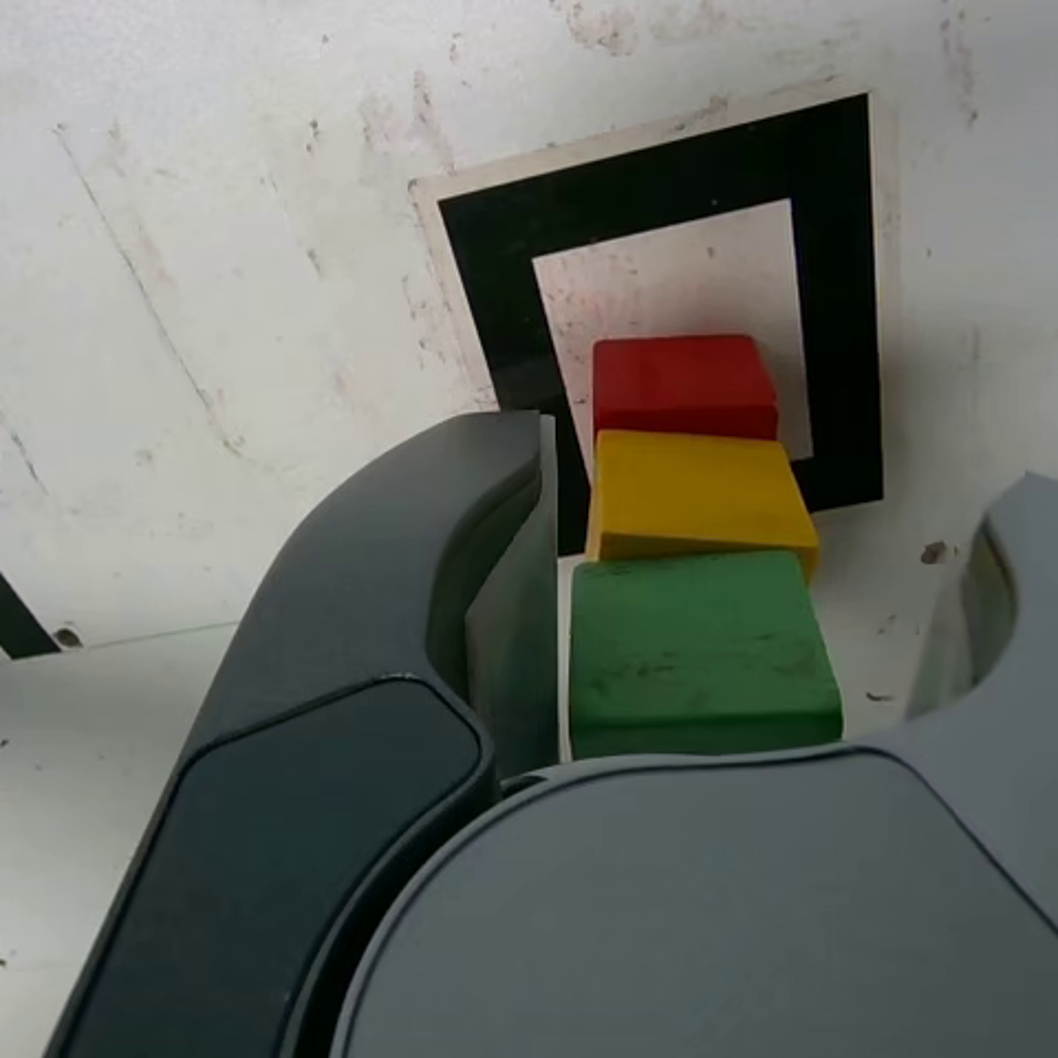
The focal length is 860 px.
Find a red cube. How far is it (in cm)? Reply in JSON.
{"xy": [695, 384], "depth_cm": 19.3}
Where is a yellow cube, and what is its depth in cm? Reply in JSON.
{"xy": [675, 494], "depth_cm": 16.2}
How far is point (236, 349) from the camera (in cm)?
22.5
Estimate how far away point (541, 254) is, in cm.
20.7
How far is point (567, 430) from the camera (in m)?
0.233
